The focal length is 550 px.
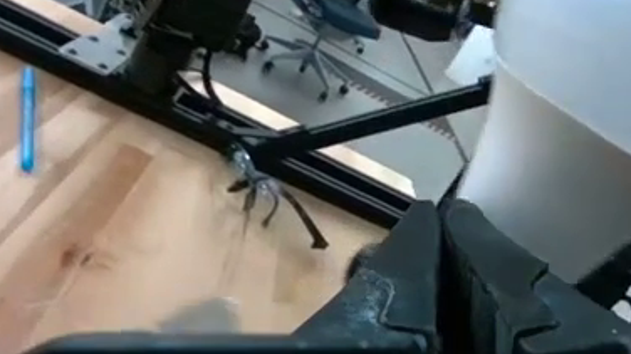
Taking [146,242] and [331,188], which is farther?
[331,188]

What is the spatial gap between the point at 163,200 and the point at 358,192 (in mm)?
233

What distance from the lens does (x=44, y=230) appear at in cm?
38.7

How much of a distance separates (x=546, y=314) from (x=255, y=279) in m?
0.399

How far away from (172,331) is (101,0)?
186.5 centimetres

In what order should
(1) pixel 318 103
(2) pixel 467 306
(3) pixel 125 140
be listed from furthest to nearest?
(1) pixel 318 103 → (3) pixel 125 140 → (2) pixel 467 306

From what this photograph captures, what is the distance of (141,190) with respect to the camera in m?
0.472

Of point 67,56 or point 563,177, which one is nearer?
point 563,177

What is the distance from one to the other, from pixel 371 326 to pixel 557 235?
74 millimetres

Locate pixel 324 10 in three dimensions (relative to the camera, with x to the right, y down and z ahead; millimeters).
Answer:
(58, -983, 3177)

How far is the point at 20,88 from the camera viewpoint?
0.511 m

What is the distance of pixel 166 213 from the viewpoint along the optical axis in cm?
46.2

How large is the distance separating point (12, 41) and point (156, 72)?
0.130m

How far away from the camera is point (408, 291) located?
0.069 meters

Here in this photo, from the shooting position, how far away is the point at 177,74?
22.63 inches

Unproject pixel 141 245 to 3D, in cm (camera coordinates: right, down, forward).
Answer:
(-12.3, 4.9, 41.9)

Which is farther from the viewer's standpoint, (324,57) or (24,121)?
(324,57)

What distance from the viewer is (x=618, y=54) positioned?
0.098 meters

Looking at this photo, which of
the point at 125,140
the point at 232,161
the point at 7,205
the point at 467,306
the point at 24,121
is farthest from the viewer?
the point at 232,161

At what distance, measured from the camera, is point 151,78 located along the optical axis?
1.860 feet

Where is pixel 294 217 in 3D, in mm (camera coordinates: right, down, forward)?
(-19, 39, 554)

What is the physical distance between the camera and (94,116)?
530 millimetres

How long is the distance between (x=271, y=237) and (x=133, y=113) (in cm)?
19.5
